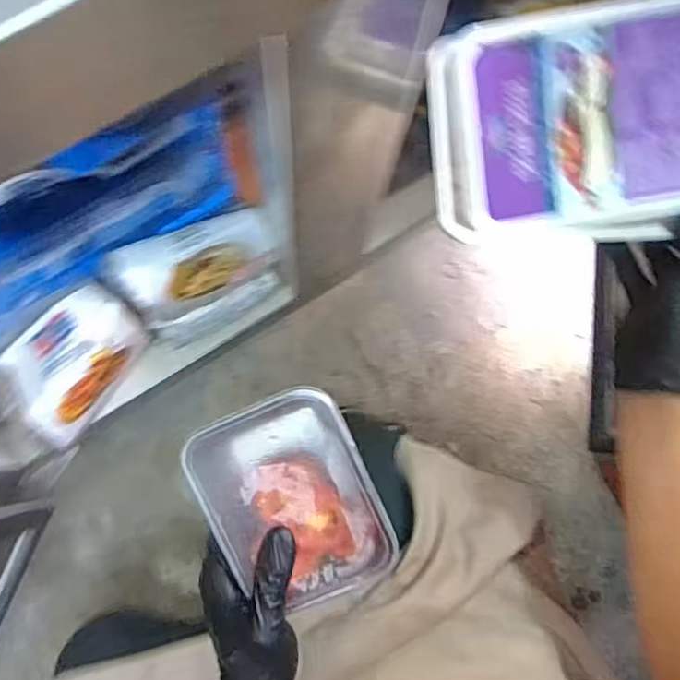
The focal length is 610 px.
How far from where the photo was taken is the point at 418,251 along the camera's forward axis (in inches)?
37.45

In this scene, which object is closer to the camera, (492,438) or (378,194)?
(378,194)

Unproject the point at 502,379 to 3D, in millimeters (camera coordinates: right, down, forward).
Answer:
(256, 63, 966)

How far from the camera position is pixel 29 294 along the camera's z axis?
58.6 cm

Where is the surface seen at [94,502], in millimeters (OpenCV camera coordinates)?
(-362, 239, 880)

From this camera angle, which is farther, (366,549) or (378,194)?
(378,194)

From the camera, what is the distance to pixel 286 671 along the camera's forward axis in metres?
0.39

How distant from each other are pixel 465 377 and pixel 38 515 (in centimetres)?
63.2

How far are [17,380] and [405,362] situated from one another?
21.71 inches

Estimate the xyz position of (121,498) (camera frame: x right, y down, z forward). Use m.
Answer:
(-0.326, 0.236, 0.891)

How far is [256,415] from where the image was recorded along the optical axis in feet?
1.25

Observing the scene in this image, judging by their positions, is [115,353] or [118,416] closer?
[115,353]

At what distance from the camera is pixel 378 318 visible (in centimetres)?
95.0

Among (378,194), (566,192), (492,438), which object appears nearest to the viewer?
(566,192)

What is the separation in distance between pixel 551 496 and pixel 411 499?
0.49 m

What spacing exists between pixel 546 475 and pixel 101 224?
747 mm

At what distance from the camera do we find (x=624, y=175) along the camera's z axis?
18.04 inches

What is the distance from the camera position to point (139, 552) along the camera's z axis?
895mm

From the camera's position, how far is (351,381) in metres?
0.91

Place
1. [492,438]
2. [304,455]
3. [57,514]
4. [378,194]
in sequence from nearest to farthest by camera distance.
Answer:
[304,455]
[378,194]
[57,514]
[492,438]

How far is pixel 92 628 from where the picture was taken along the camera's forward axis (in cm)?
62.0

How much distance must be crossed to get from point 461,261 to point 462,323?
97 mm

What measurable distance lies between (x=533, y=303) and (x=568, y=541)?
37.0 centimetres
